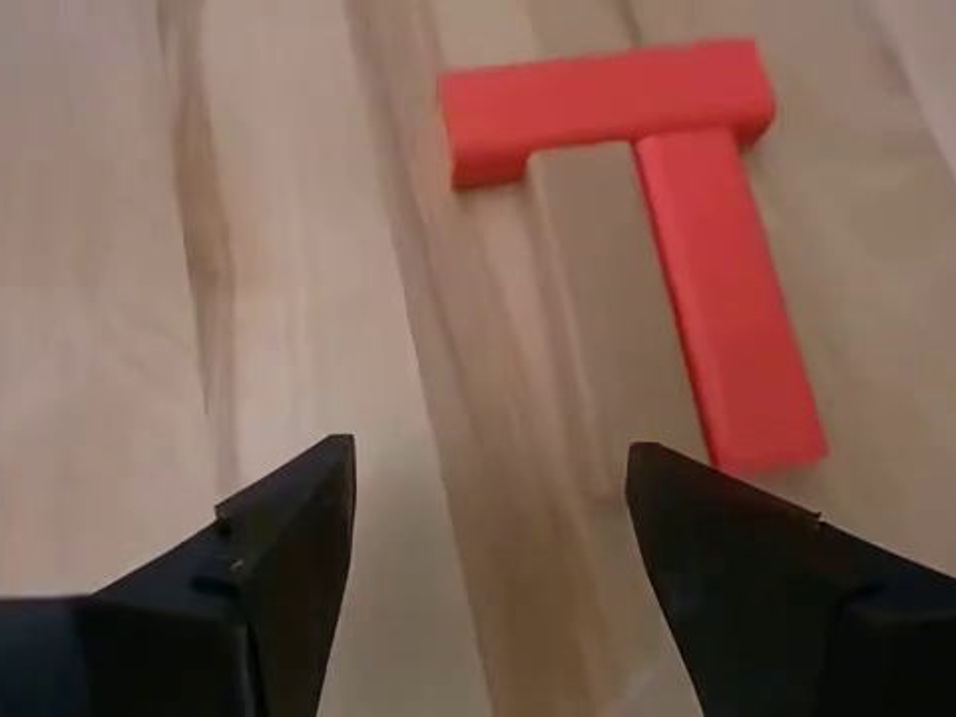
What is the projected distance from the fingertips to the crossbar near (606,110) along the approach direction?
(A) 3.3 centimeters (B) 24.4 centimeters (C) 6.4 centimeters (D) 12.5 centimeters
C

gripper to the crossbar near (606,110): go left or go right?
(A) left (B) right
B

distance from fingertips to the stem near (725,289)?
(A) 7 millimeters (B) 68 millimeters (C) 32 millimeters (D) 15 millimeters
B

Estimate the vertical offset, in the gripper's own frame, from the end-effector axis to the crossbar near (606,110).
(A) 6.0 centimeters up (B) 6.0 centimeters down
A

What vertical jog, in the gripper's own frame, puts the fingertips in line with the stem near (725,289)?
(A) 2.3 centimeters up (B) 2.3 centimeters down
A

